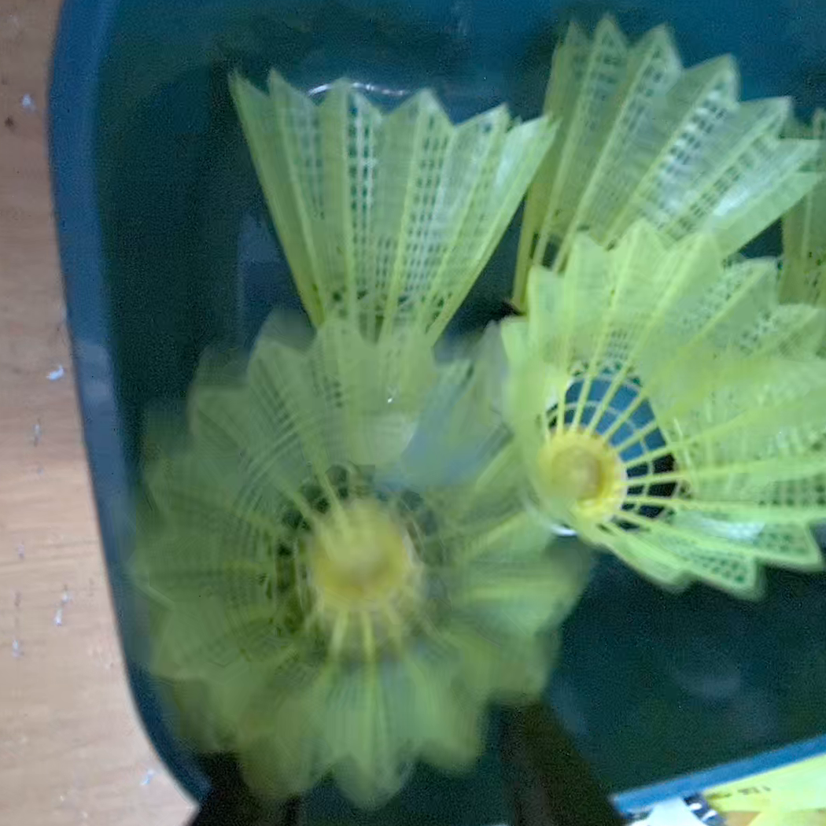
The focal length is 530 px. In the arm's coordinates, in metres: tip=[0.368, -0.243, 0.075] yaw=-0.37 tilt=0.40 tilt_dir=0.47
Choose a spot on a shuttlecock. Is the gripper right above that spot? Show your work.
Shuttlecock: pixel (645, 123)
Spot straight below the gripper: (328, 551)
Offset right in the image: about 0.064 m
Offset up in the image: about 0.103 m
Image right, in the arm's axes = (cos(yaw), sin(yaw)) = (cos(-0.37), sin(-0.37)) = (0.932, -0.362)
Image up, in the arm's axes = (-sin(yaw), cos(yaw)) = (0.362, 0.932)
Move = offset right * image right + offset up * image up = 0.064 * (0.932, -0.362) + 0.103 * (0.362, 0.932) = (0.097, 0.073) m
Target = tip + move = (0.368, -0.243) + (0.097, 0.073) = (0.465, -0.170) m
Length of the move = sqrt(0.097^2 + 0.073^2) = 0.121 m
Lined up (within 0.02 m)? 0.121 >= 0.02, so no
